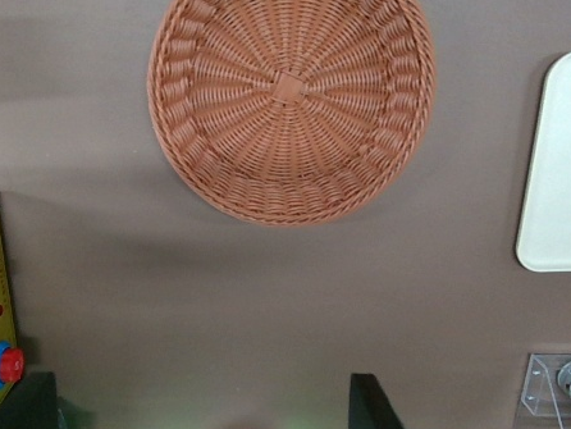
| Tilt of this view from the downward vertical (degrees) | 19 deg |
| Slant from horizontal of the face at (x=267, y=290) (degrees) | 0 deg |
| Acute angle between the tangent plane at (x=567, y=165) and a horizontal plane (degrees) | 0 deg |
